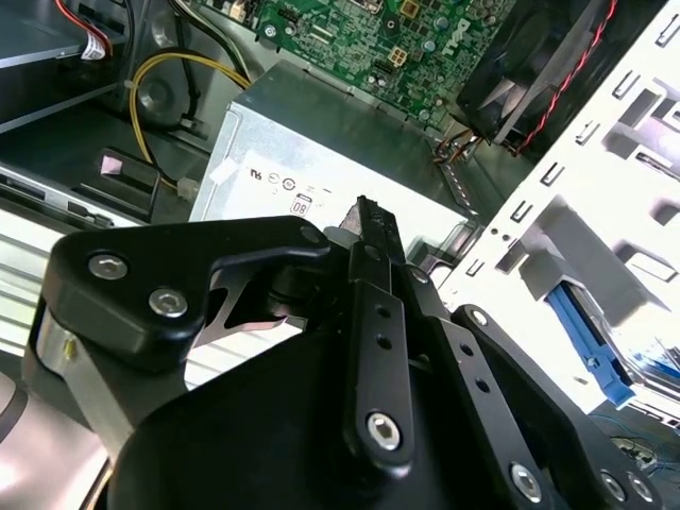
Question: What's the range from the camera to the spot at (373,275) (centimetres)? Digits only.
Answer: 10.8

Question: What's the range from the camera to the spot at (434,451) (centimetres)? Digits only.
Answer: 7.1

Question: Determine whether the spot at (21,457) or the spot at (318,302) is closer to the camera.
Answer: spot at (318,302)

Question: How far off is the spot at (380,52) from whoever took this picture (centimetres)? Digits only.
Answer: 30.8

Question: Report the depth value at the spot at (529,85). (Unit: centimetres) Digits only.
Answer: 19.8

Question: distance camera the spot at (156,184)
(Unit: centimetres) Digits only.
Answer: 22.0

